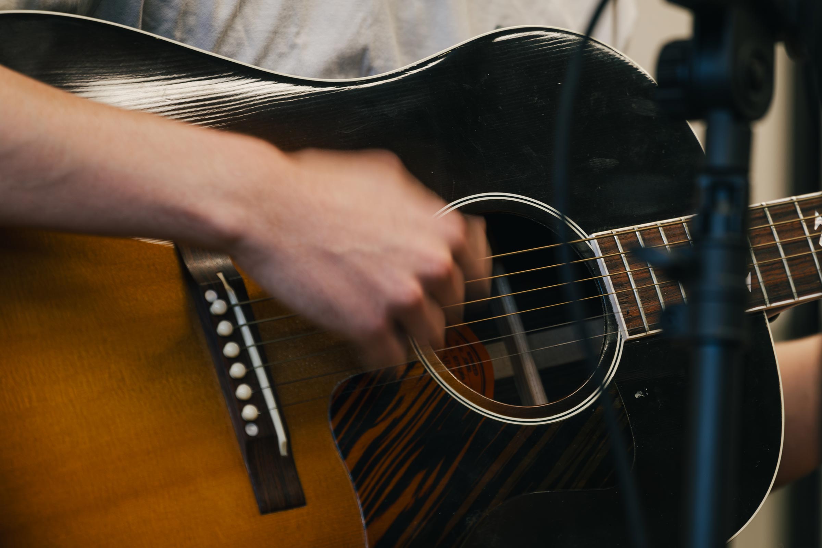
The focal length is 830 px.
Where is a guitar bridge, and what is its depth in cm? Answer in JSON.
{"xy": [243, 377], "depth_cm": 38.9}
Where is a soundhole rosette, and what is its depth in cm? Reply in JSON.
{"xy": [531, 323], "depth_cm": 46.3}
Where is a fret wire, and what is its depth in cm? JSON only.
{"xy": [631, 282], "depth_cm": 43.1}
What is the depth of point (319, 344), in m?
0.40
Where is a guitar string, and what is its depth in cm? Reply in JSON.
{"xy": [481, 320], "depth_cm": 43.8}
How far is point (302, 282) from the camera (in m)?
0.35
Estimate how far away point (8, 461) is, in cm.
36.6
